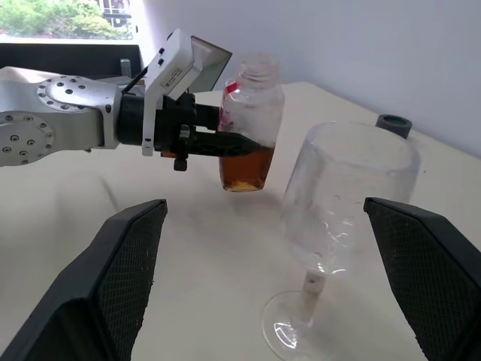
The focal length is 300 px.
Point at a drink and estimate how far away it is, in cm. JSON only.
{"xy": [243, 173], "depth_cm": 33.6}
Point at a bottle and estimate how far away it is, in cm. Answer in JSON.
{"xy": [252, 99], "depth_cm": 28.2}
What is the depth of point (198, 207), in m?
0.36
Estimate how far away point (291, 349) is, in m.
0.23
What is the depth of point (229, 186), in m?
0.35
